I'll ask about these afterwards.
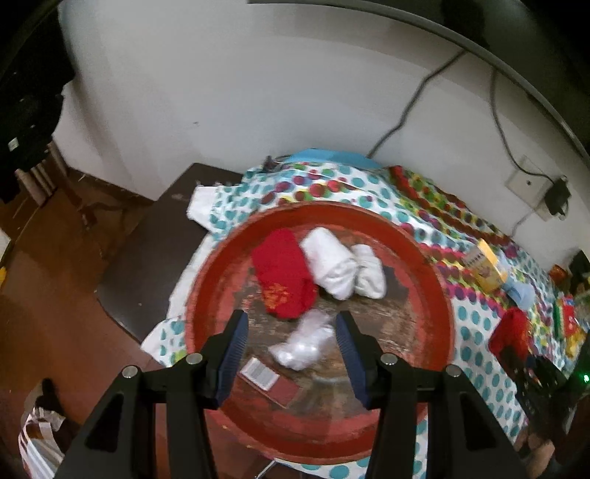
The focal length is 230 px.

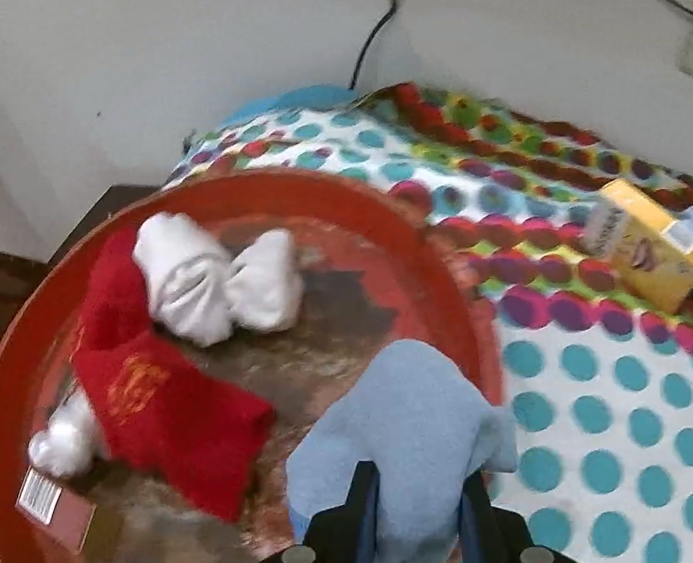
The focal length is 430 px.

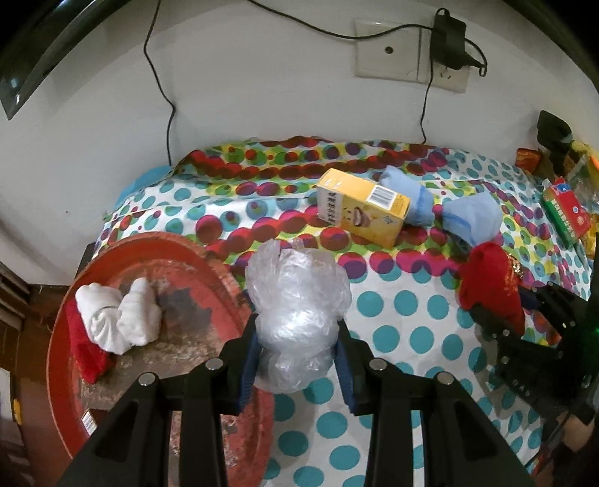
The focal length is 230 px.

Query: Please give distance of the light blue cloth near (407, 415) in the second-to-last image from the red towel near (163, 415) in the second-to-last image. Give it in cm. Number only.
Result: 11.8
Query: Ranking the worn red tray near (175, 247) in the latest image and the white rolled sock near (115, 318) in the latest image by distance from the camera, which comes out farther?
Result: worn red tray
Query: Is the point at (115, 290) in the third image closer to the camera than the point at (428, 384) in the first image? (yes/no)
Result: No.
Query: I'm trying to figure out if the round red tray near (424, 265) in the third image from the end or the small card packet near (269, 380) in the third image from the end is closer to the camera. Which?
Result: small card packet
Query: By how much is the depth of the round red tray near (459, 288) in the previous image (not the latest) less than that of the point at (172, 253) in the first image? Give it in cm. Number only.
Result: 24.5
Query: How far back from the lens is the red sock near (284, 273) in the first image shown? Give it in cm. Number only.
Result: 24.3
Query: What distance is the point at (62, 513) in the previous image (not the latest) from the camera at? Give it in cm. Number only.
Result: 16.6
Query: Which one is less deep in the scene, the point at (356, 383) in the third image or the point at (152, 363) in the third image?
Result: point at (356, 383) in the third image
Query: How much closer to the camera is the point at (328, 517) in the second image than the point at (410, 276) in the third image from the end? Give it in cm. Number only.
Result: 21.2
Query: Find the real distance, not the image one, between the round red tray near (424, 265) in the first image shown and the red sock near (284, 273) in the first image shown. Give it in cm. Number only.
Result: 19.7
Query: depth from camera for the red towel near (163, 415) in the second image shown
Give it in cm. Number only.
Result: 17.4
